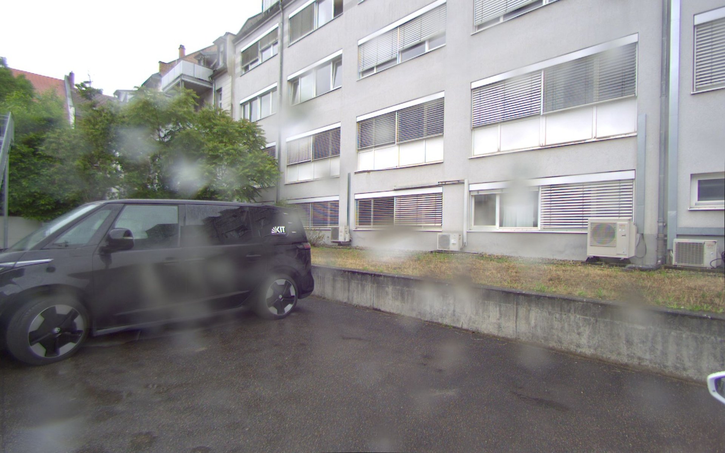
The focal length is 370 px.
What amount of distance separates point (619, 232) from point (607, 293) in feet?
15.3

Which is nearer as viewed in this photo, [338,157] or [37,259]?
[37,259]

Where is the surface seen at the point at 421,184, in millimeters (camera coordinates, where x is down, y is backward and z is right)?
(-1498, -12892, 1962)

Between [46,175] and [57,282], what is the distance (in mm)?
16601

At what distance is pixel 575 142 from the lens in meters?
9.48

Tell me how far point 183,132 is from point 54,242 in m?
12.6

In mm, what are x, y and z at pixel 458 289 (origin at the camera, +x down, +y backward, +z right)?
(879, -5652, 1411)

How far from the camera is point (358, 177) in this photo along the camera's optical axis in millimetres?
15099

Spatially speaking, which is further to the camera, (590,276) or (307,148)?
(307,148)

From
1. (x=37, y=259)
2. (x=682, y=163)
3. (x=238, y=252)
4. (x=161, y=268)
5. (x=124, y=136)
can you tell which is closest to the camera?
(x=37, y=259)

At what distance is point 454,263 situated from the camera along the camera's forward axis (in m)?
8.03

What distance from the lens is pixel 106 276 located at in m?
4.51

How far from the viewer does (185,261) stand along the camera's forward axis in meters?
5.20

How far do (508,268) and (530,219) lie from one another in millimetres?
4058

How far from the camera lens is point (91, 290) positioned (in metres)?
4.47

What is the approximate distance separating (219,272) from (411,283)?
3.06 metres

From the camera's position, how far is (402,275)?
21.2 ft

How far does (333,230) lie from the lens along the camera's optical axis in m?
15.4

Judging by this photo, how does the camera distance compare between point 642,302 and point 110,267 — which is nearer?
point 642,302

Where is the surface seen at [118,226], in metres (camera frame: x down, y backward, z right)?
(-0.03, -4.67, -3.10)

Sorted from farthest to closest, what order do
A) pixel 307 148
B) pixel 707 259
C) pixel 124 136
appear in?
pixel 307 148 → pixel 124 136 → pixel 707 259

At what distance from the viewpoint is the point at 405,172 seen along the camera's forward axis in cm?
1342

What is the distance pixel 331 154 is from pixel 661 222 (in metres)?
12.1
